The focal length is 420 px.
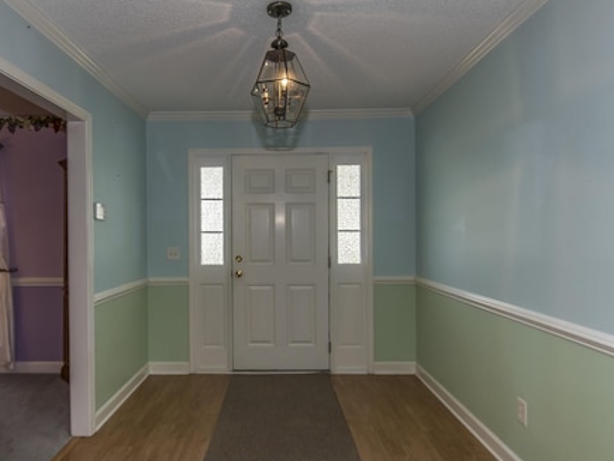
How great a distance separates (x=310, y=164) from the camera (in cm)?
405

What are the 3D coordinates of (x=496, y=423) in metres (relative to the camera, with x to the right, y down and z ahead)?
(1.11, 1.14, 2.60)

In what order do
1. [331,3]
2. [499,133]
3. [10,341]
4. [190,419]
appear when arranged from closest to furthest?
[331,3] < [499,133] < [190,419] < [10,341]

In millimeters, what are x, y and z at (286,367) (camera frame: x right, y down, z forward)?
(-209, 1309, 4067)

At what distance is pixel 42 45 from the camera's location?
2.21m

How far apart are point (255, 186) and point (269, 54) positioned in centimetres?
207

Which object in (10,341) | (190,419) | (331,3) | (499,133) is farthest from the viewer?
(10,341)

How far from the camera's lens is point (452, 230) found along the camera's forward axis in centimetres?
324

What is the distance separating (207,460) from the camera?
249 cm

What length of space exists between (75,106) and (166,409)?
226cm

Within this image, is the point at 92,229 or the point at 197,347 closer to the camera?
the point at 92,229

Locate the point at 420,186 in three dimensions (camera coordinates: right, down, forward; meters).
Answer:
(1.02, -0.40, 3.96)

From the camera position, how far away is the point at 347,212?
411 centimetres

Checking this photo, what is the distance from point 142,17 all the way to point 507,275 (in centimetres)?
243

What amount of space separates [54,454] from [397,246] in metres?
3.14

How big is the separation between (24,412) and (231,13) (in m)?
3.15

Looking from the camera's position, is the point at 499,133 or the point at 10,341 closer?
the point at 499,133

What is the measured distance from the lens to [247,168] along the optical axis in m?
4.02

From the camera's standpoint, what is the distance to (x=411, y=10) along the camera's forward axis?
2.23 metres

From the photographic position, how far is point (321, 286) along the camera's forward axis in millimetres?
4077

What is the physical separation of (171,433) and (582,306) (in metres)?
2.50

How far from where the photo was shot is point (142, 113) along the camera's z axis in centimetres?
380
